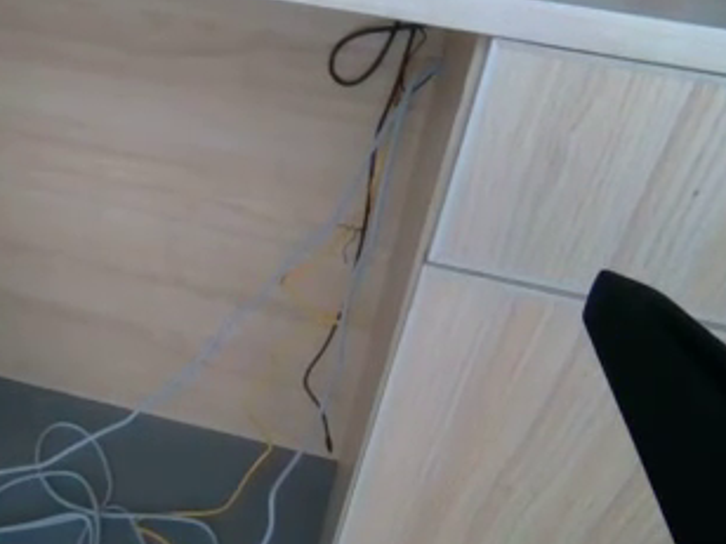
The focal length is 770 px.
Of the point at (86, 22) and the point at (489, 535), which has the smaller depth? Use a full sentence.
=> Of the point at (86, 22) and the point at (489, 535), the shallower in depth is the point at (489, 535).
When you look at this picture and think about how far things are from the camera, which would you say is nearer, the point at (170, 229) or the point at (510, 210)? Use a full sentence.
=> Between the point at (510, 210) and the point at (170, 229), the nearer to the camera turns out to be the point at (510, 210).
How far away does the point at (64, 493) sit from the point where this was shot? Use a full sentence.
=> The camera is separated from the point at (64, 493) by 1145mm.
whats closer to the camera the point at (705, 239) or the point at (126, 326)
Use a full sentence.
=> Looking at the point at (705, 239) and the point at (126, 326), the camera sits closer to the point at (705, 239).
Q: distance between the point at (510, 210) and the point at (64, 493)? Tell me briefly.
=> Straight-line distance, the point at (510, 210) to the point at (64, 493): 989mm.
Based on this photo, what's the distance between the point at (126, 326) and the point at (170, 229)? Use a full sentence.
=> In the real scene, the point at (126, 326) and the point at (170, 229) are separated by 215mm, point to point.
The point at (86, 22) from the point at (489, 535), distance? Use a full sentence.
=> Taking depth into account, the point at (86, 22) and the point at (489, 535) are 721mm apart.
